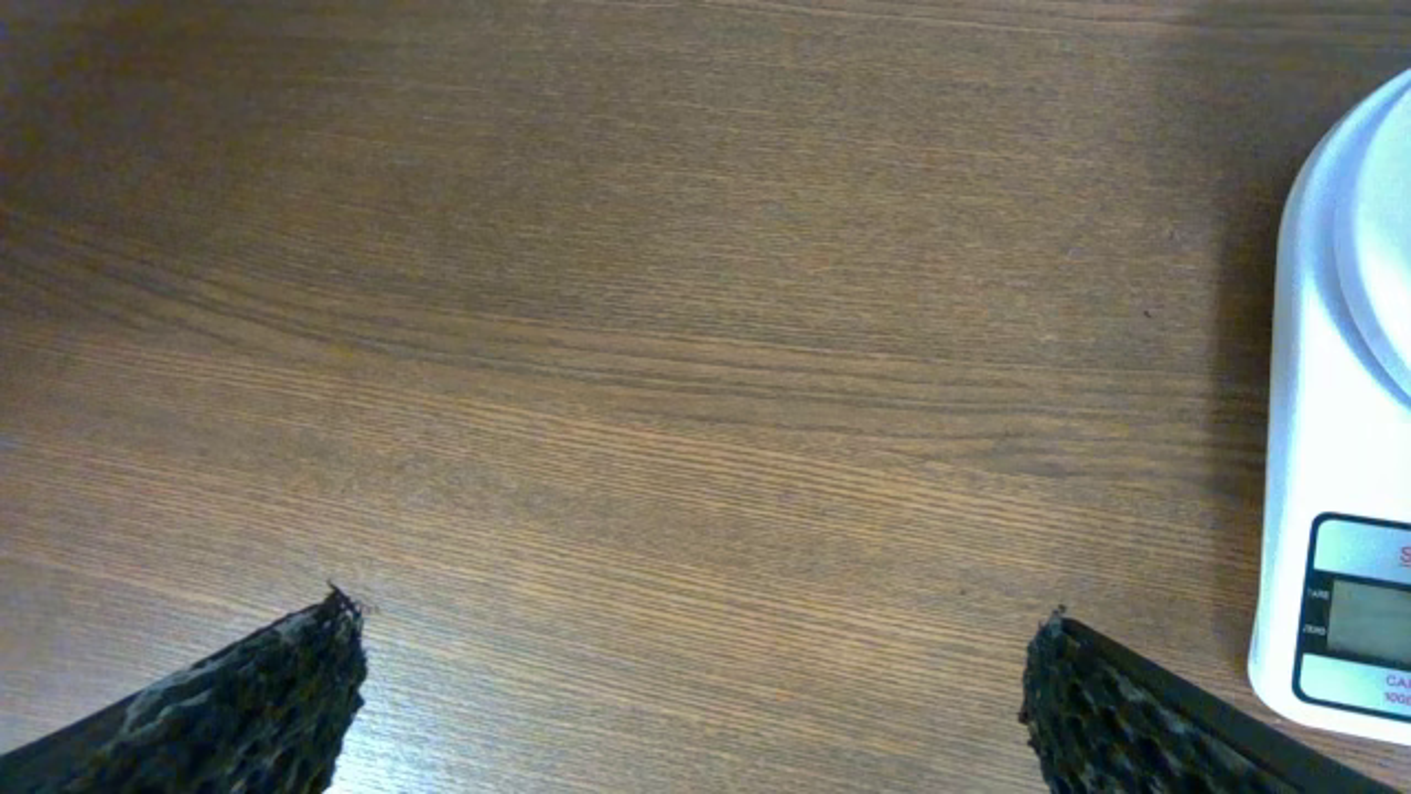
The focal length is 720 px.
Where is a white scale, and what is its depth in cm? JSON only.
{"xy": [1330, 651], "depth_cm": 20.5}
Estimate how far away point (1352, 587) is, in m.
0.20
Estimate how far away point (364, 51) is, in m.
0.32
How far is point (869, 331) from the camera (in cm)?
25.9
